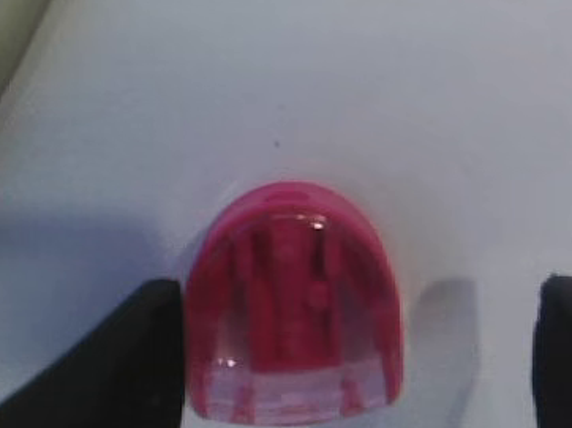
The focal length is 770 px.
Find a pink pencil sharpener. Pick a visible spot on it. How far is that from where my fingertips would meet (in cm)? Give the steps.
Where the fingertips would meet: pixel (360, 332), depth ≈ 12.0 cm
Pink pencil sharpener: pixel (293, 305), depth ≈ 12.9 cm
Ahead = object depth - fingertip depth = 12.9 - 12.0 = 0.9 cm
Right of the fingertips ≈ -1.1 cm
Down from the fingertips ≈ -0.2 cm
Distance = √(ahead² + right² + down²) = √(0.9² + (-1.1)² + (-0.2)²) = 1.4 cm
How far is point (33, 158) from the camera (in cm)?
13.7
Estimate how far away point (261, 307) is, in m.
0.129
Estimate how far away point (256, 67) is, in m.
0.137
